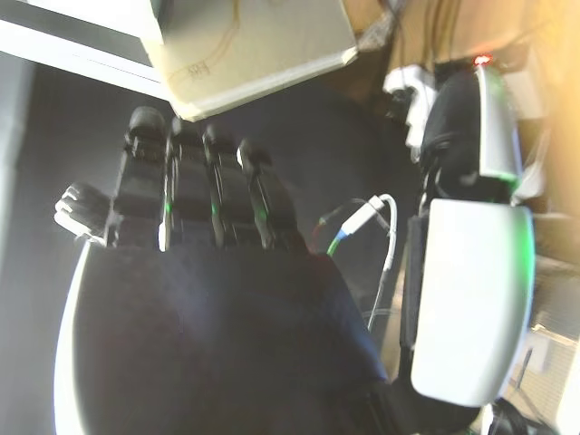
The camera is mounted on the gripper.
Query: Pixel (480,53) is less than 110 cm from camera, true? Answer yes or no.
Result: yes
